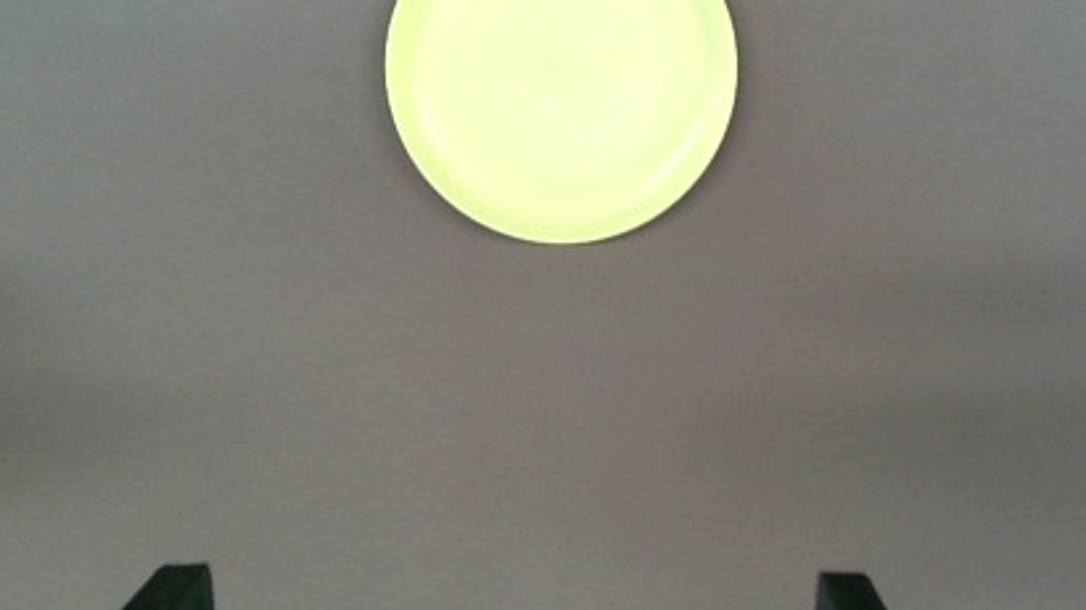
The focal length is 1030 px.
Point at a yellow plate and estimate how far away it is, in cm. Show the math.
Pixel: (561, 35)
Edge pixels: (387, 66), (735, 66)
Apparent span = 735 - 387 = 348 px
Physical span ≈ 18.3 cm
Depth = focal length × physical span / apparent span = 1030 × 18.3 / 348 = 54.2 cm
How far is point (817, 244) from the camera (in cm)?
56.3
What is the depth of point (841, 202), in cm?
56.0
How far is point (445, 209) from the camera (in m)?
0.565
